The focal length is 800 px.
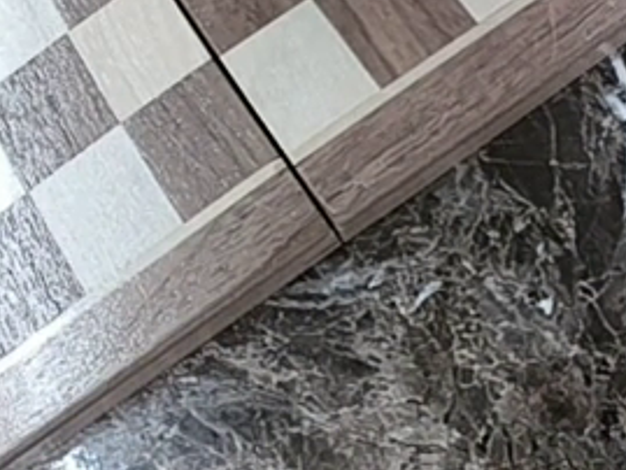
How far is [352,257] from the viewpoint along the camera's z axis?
209 millimetres

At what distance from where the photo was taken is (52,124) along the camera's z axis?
19.6cm

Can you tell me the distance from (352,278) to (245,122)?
0.163ft

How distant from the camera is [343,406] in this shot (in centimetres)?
20.3

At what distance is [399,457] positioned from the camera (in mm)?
200

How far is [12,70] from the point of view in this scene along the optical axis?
200 millimetres

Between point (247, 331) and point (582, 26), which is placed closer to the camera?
point (582, 26)

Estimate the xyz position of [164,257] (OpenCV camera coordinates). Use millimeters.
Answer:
(-35, 6, 187)

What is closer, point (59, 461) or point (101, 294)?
point (101, 294)

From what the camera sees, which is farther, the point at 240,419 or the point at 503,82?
the point at 240,419

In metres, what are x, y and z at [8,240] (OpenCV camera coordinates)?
(-0.077, 0.003, 0.193)

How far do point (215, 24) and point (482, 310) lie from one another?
0.100 meters

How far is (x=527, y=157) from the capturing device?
0.208 m

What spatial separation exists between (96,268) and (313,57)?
0.241 feet

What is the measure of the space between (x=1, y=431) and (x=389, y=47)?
0.135 meters

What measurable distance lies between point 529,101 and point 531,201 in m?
0.030

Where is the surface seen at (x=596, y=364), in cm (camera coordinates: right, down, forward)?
(7.3, 3.5, 19.8)

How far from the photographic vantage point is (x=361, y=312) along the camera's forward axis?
0.206 m

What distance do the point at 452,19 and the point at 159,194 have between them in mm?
83

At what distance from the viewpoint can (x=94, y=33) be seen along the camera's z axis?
0.650 ft

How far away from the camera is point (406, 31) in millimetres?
189
